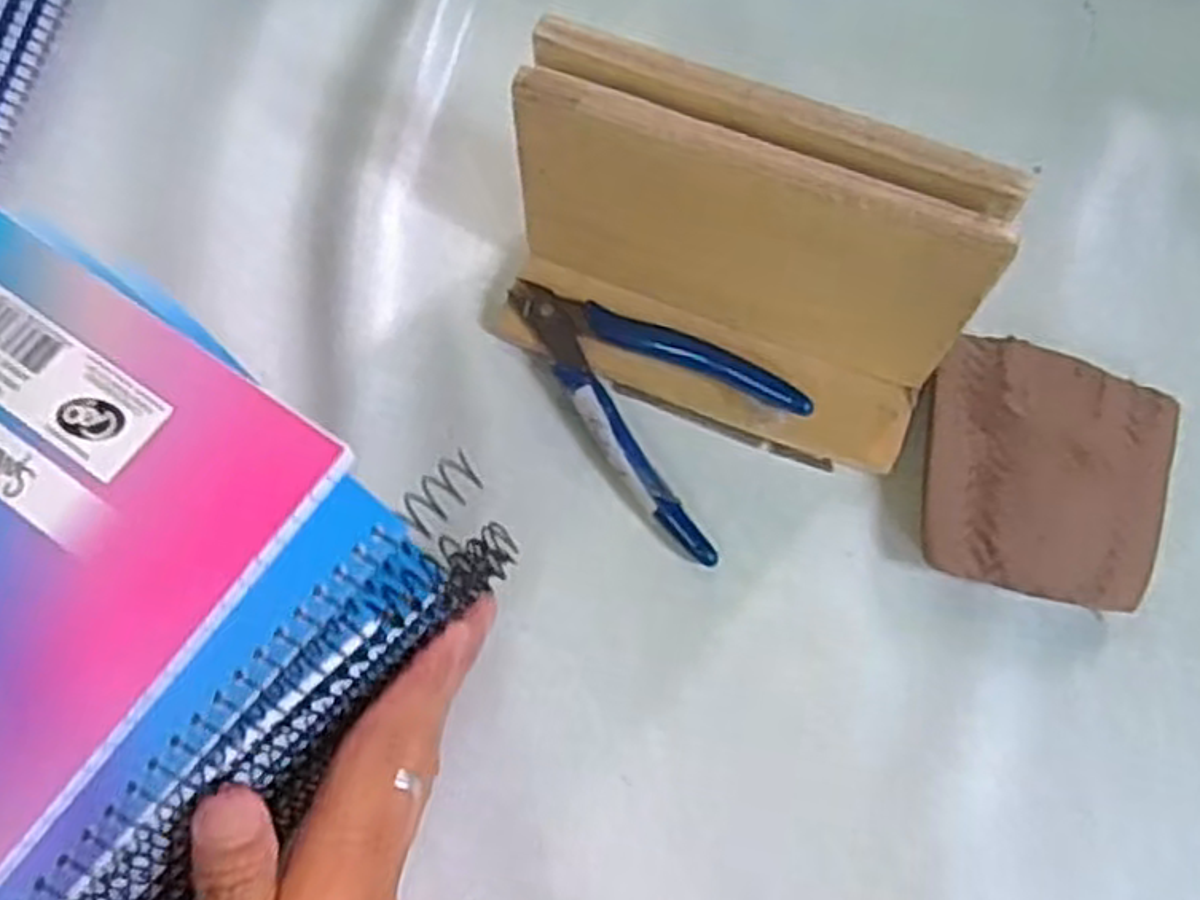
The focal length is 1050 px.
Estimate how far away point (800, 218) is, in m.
0.321
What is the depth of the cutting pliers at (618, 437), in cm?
39.0
